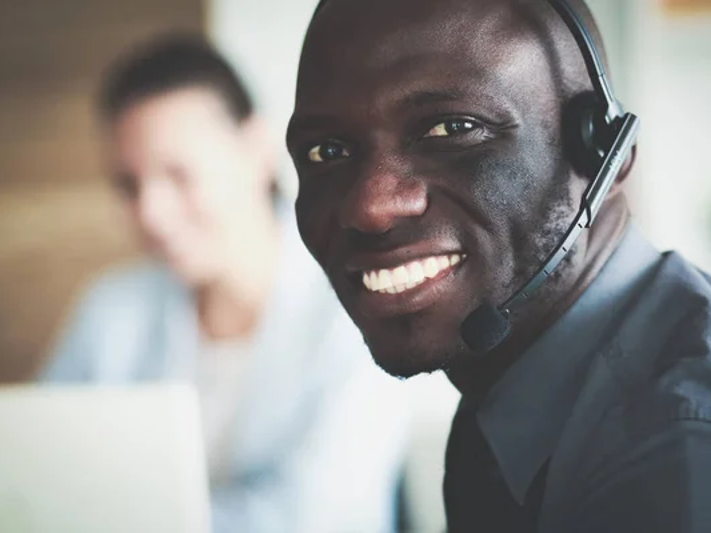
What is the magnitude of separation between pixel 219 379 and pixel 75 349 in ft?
1.12

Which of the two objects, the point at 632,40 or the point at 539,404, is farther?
the point at 632,40

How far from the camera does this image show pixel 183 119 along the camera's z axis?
1627 mm

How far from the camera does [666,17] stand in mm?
1776

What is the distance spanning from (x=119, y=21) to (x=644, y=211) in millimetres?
1365

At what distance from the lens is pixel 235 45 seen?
79.2 inches

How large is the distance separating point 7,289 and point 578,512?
192 cm

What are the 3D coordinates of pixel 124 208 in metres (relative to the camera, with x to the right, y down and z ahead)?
(-0.58, -0.15, 2.03)

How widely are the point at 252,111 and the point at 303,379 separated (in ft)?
2.08

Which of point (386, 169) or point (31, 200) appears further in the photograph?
point (31, 200)

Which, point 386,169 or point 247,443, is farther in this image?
point 247,443

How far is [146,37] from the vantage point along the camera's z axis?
204 cm

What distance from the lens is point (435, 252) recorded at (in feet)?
1.65

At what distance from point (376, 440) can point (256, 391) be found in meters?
0.26

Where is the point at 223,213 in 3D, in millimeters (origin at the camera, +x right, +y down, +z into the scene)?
(-271, -108, 1649)

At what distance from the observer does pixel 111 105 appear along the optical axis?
67.5 inches

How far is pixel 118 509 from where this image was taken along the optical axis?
0.62m

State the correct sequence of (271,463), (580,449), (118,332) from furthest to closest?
(118,332) → (271,463) → (580,449)

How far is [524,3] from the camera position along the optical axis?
20.4 inches

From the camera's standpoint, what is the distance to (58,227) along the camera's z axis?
2.07m

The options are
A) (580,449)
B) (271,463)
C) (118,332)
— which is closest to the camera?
(580,449)

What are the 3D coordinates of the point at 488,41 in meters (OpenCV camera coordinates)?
(0.08, -0.14, 0.50)

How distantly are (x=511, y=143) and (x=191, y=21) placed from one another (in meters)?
1.70
